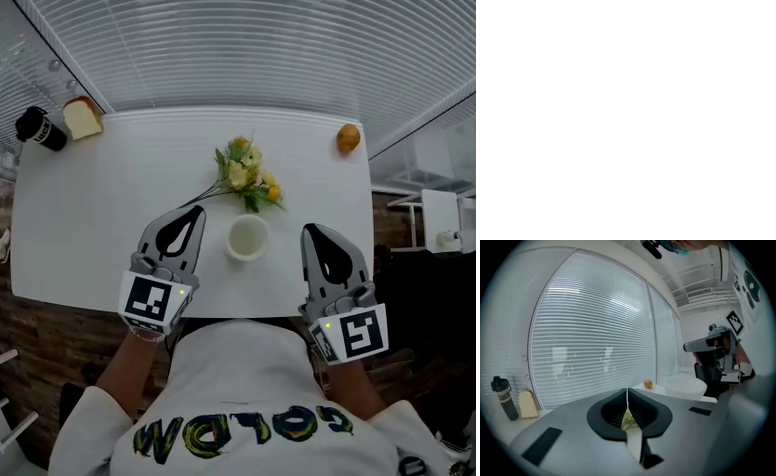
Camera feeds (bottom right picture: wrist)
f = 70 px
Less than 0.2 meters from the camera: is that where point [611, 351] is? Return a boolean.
False
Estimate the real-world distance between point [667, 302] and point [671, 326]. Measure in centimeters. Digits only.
64.1
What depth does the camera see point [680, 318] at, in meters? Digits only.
2.108
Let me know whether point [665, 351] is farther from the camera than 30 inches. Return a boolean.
True
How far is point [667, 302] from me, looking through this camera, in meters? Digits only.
1.244
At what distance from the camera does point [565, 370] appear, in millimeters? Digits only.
294
